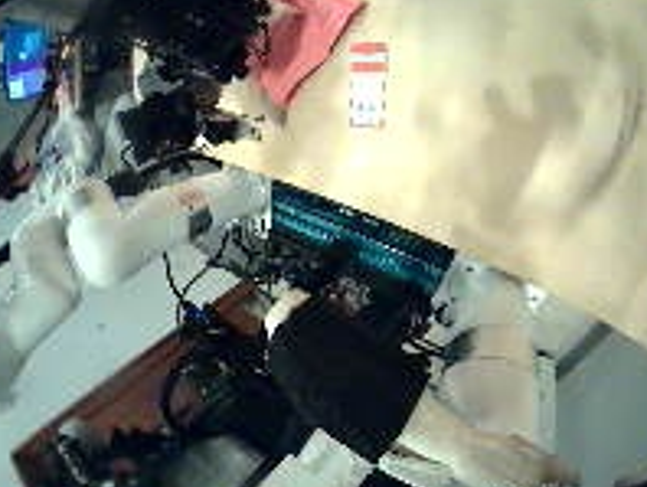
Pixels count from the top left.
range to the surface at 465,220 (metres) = 0.251
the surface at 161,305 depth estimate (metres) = 1.503
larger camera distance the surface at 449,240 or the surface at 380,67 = surface at 449,240
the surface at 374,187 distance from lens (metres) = 0.294
